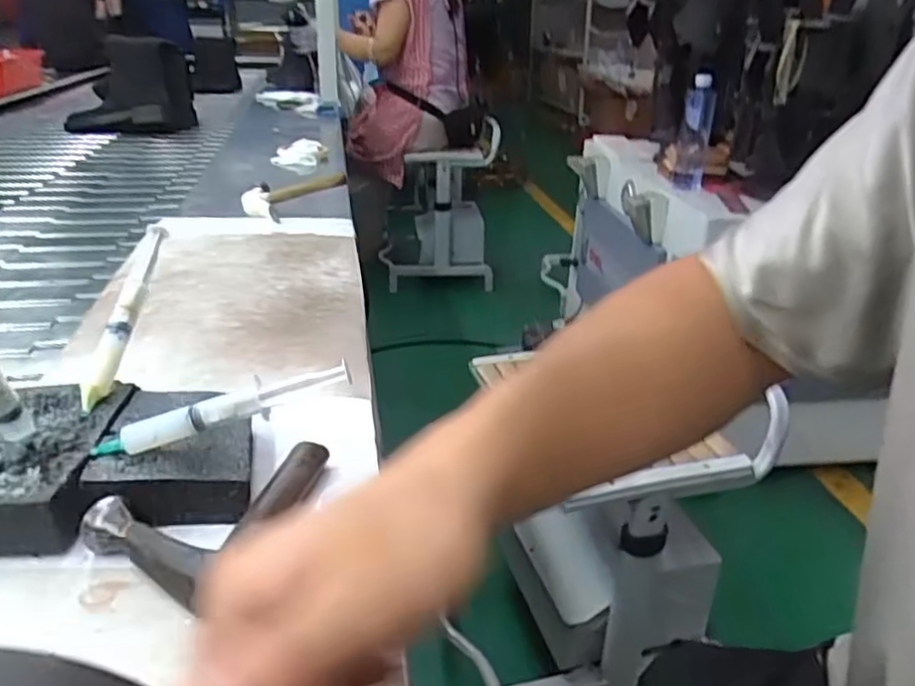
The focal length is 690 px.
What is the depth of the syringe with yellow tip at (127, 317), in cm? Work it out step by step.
Opposite edges: (163, 227), (84, 413)
True size ≈ 13.7 cm
Size in pixels = √((163 - 84)² + (413 - 227)²) = 202 px
Distance from the camera = focal length × true size / size in pixels = 690 × 13.7 / 202 = 46.8 cm
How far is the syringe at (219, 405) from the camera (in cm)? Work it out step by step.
Opposite edges: (89, 454), (348, 369)
True size ≈ 15.7 cm
Size in pixels = √((348 - 89)² + (454 - 369)²) = 273 px
Distance from the camera = focal length × true size / size in pixels = 690 × 15.7 / 273 = 39.7 cm
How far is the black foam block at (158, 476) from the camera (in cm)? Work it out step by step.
Opposite edges: (82, 469), (251, 468)
True size ≈ 10.3 cm
Size in pixels = √((251 - 82)² + (469 - 468)²) = 169 px
Distance from the camera = focal length × true size / size in pixels = 690 × 10.3 / 169 = 42.1 cm
